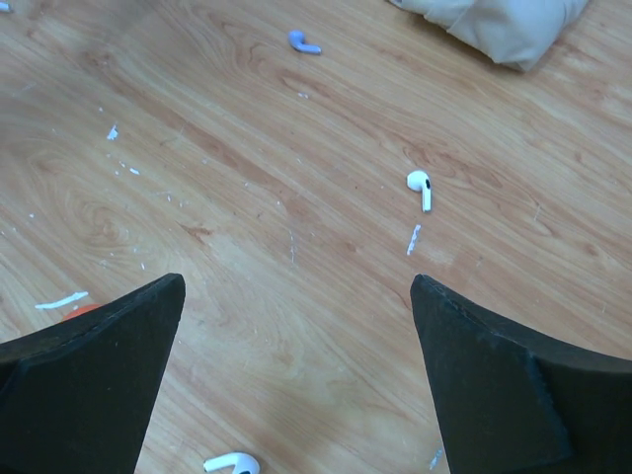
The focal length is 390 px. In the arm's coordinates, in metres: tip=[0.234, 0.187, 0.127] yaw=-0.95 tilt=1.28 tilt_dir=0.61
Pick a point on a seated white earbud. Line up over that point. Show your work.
Seated white earbud: pixel (418, 180)
Where the gripper would land: (294, 334)
Offset right in the image ≈ 0.091 m
Offset up in the image ≈ 0.113 m
Image right, in the arm's axes = (cos(yaw), sin(yaw)) = (cos(-0.95), sin(-0.95)) = (0.582, -0.813)
Image up, in the arm's axes = (-sin(yaw), cos(yaw)) = (0.813, 0.582)
Move = offset right × image right + offset up × image up = 0.091 × (0.582, -0.813) + 0.113 × (0.813, 0.582) = (0.145, -0.008) m
Goal = tip + move = (0.234, 0.187) + (0.145, -0.008) = (0.379, 0.179) m
Length of the move = √(0.145² + (-0.008)²) = 0.145 m
Lined up already (within 0.02 m)? 0.145 ≥ 0.02, so no
